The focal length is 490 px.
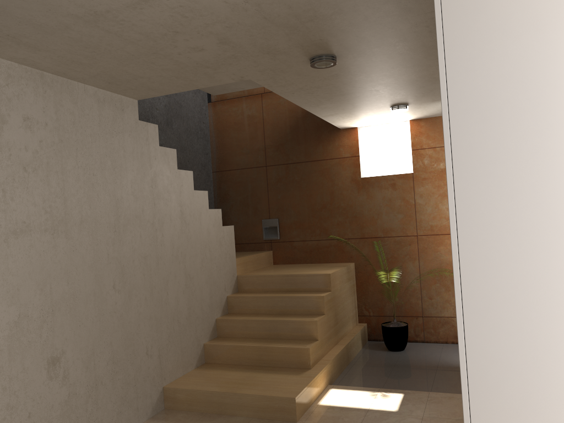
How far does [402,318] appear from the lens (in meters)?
5.60

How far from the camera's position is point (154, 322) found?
3.92m

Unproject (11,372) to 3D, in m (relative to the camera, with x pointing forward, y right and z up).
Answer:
(2.73, -1.51, -0.90)

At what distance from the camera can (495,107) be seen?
1552 millimetres

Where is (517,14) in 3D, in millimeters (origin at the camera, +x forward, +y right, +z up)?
(1524, 735, 614)

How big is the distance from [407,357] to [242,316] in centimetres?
175

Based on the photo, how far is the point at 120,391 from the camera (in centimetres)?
351

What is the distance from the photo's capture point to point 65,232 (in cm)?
314

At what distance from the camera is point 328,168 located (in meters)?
5.91

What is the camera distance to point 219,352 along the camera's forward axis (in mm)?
4508

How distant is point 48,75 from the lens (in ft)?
10.2

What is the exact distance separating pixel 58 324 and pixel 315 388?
2020mm

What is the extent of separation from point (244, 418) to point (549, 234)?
284cm

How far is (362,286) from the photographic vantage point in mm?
5774

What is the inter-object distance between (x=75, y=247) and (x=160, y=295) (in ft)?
3.25

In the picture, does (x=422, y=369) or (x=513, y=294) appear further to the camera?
(x=422, y=369)

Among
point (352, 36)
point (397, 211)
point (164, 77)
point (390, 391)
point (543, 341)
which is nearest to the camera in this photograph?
point (543, 341)

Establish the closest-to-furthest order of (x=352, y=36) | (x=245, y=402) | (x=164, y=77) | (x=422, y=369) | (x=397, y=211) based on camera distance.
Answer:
(x=352, y=36)
(x=164, y=77)
(x=245, y=402)
(x=422, y=369)
(x=397, y=211)

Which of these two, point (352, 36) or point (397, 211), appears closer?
point (352, 36)

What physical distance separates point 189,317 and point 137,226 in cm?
106

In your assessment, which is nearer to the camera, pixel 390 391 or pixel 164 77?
pixel 164 77

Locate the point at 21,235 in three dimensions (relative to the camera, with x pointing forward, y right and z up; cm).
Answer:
(284, -152, -14)

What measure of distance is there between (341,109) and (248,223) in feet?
7.16
